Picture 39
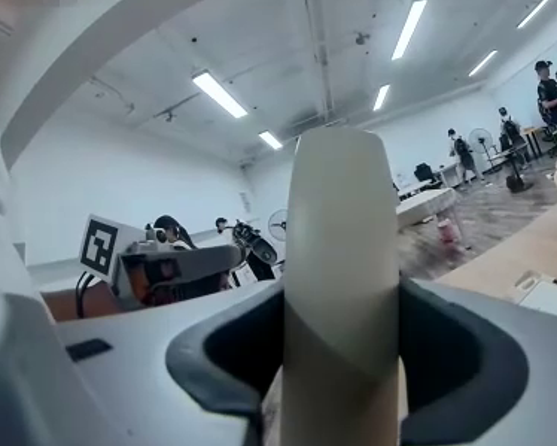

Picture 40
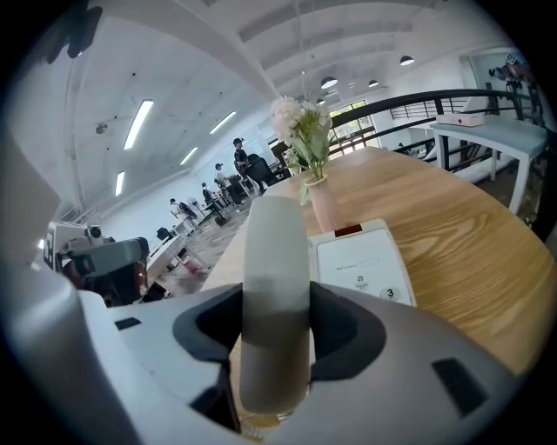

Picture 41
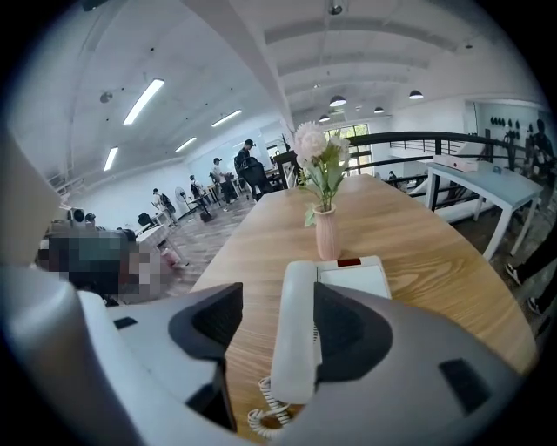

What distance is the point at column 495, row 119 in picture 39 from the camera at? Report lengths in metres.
The point at column 495, row 119 in picture 39 sits about 3.69 meters away.

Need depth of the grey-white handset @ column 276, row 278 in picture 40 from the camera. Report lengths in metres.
Maybe 0.08 meters.

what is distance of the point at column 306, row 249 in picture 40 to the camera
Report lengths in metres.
The camera is 0.10 meters from the point at column 306, row 249 in picture 40.

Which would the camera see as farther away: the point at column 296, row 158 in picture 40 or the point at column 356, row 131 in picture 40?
The point at column 356, row 131 in picture 40, I'd say.

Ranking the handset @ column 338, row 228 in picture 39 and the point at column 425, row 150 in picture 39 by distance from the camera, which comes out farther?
That's the point at column 425, row 150 in picture 39.

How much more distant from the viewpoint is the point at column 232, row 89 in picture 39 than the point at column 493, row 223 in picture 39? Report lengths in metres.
It's 1.26 meters farther away.

